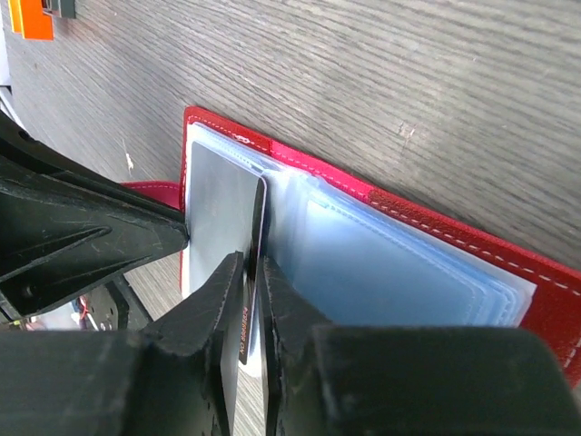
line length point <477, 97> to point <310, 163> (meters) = 0.052
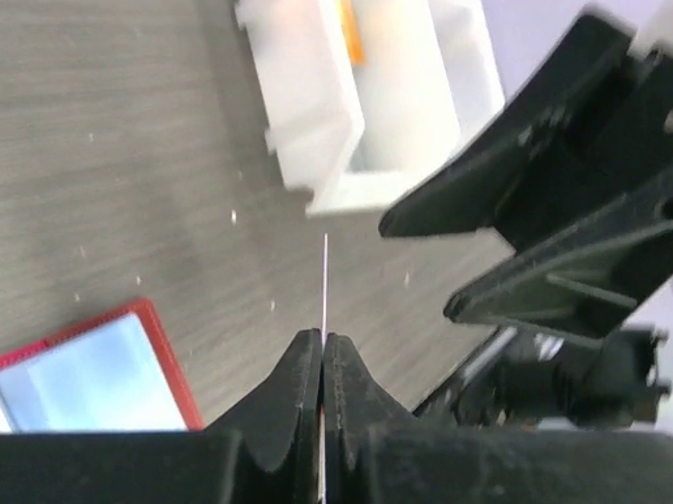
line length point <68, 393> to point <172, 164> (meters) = 0.145
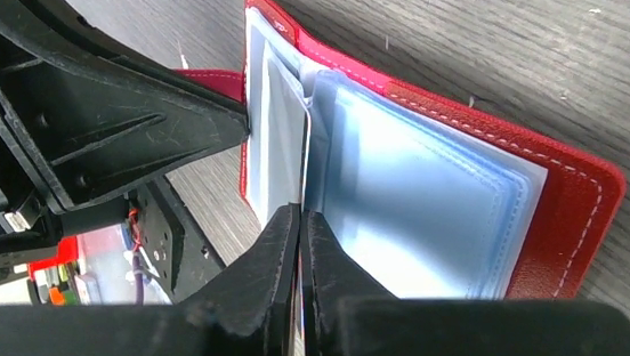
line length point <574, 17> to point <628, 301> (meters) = 0.063
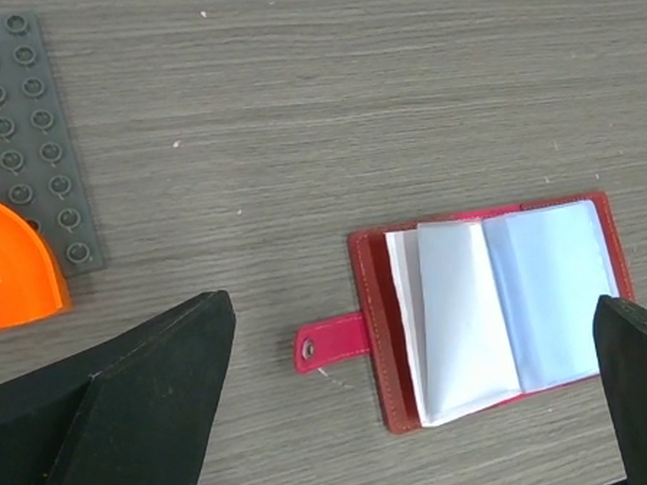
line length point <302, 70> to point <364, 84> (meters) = 0.034
